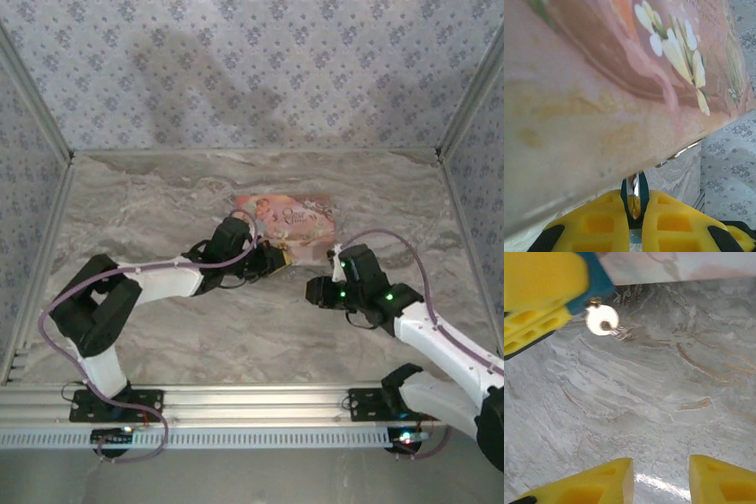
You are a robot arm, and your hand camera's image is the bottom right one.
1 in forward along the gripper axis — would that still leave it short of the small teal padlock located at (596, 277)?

Yes.

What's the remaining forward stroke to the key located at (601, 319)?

~4.3 cm.

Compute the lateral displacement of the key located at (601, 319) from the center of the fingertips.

Left by 2.7 cm.

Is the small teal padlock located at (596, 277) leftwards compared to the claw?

Yes.

